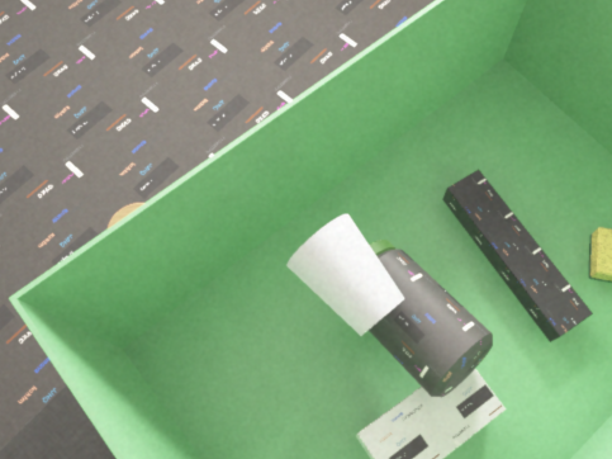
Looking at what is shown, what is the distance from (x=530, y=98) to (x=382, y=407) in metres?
0.433

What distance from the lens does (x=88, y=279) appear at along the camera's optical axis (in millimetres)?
486

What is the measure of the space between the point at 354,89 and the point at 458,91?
0.251 metres

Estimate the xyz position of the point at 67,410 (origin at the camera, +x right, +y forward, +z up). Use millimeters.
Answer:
(-246, 627, -188)

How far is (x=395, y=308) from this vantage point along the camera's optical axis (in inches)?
19.73

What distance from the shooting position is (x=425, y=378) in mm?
487

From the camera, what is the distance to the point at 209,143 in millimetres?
1771

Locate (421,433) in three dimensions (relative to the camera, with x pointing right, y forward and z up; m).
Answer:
(0.106, 0.521, -0.186)

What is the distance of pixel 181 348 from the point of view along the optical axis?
63.9 centimetres

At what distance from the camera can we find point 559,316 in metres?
0.591

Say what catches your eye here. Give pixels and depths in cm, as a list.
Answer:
- jar (428, 326): 48.6 cm
- cup (346, 274): 46.2 cm
- box (516, 256): 61.7 cm

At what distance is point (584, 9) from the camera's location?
592mm

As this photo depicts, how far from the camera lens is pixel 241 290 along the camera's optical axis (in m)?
0.658
